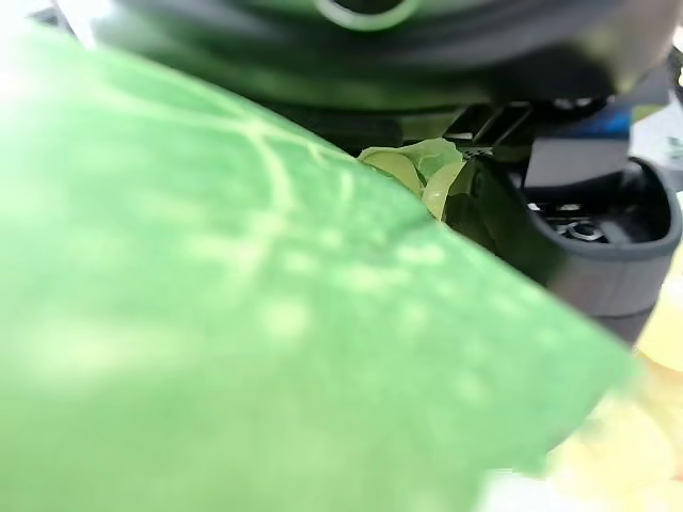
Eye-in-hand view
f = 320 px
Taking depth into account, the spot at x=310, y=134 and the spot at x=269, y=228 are 2 cm apart.
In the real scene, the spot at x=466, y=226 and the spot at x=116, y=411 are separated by 6 cm, point to point.
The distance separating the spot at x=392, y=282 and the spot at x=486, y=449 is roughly 3 cm.
